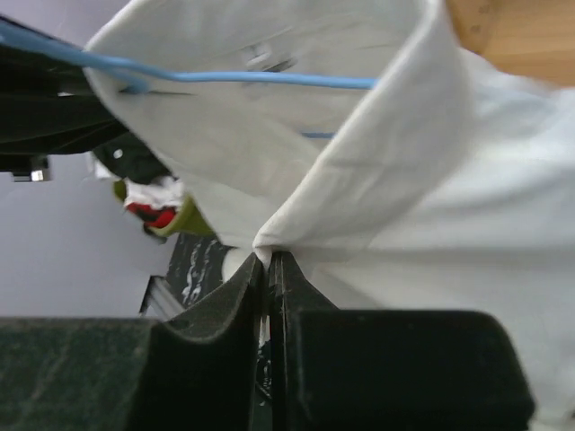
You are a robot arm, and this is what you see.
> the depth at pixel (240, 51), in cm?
16 centimeters from the camera.
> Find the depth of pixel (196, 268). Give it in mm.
That's 710 millimeters.
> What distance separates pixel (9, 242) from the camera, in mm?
It's roughly 659 millimeters from the lens.
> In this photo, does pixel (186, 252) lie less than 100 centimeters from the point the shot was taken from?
Yes
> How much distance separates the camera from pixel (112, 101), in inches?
Looks like 6 inches.
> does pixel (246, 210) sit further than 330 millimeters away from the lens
No
